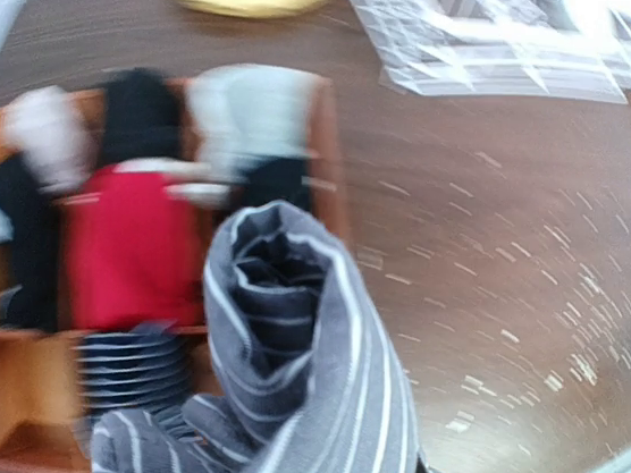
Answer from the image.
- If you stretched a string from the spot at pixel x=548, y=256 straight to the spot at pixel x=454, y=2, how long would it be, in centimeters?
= 33.0
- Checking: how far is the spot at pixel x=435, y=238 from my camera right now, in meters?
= 0.298
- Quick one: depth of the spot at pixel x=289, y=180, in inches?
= 8.7
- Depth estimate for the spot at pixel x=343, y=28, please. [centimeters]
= 35.6
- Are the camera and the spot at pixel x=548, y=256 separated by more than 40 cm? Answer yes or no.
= No
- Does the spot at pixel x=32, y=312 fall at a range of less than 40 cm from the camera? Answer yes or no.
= Yes
